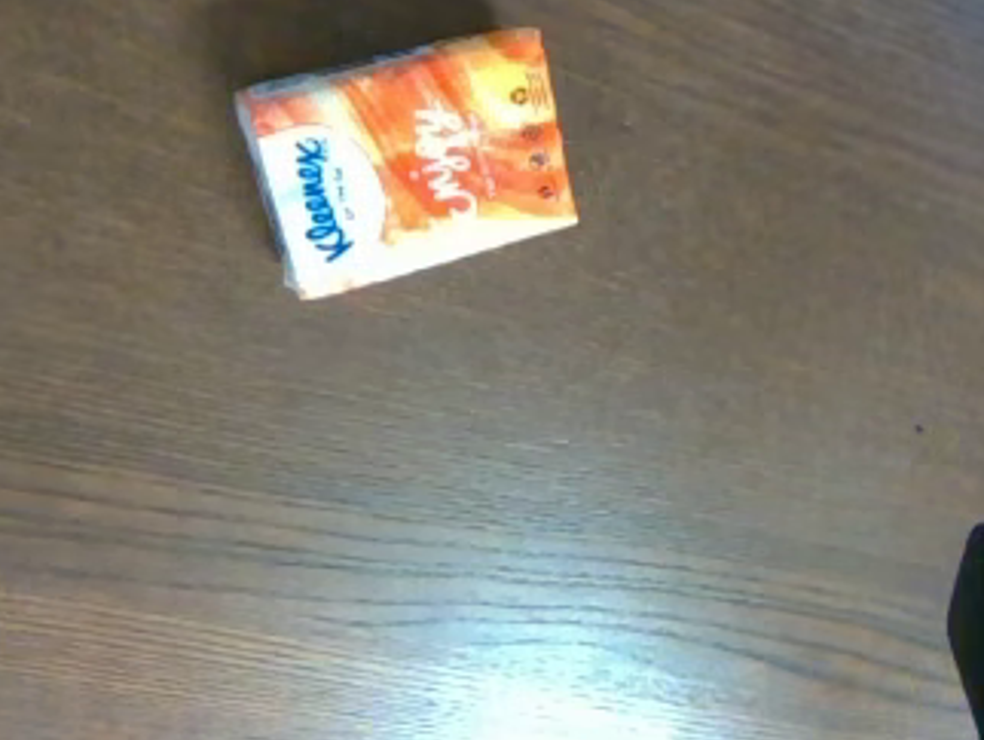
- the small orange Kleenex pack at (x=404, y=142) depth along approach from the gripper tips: 15 centimetres.
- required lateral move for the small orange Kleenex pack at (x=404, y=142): Left.
